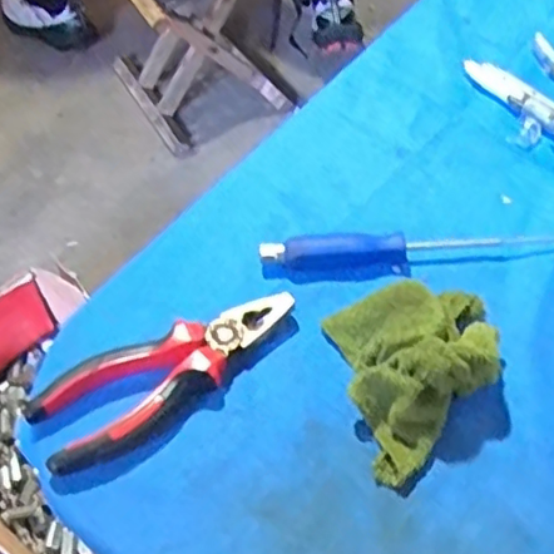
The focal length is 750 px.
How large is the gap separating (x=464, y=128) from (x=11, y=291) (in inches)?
28.62

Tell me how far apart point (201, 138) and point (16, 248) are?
41.5cm

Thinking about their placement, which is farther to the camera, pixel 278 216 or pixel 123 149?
pixel 123 149

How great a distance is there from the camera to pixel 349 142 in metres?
0.537

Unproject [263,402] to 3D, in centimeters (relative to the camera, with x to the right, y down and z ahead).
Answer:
(-0.7, 7.1, 42.1)

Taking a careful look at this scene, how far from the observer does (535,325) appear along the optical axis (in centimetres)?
44.1

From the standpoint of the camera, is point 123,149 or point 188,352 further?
point 123,149

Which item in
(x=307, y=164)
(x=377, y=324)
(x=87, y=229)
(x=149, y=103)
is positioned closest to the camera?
(x=377, y=324)

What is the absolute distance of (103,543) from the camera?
37.4 centimetres

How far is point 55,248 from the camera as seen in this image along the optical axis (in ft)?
4.448

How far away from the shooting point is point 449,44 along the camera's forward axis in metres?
0.606

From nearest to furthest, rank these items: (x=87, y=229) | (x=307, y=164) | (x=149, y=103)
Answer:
1. (x=307, y=164)
2. (x=87, y=229)
3. (x=149, y=103)

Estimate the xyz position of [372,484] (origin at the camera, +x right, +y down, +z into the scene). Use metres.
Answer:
(0.049, 0.107, 0.389)

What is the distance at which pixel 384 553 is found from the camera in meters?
0.369

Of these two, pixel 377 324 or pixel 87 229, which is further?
pixel 87 229

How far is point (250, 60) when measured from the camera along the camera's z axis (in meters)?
1.588

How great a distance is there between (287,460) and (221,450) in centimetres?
3.7

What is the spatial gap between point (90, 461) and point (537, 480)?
0.758 feet

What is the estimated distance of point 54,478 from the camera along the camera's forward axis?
39.4 centimetres

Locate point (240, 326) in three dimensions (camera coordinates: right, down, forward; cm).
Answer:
(-2.1, 2.9, 43.4)

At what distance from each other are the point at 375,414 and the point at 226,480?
0.282ft

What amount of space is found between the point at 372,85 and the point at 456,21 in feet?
0.358

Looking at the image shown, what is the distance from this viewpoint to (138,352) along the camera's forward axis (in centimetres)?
42.4
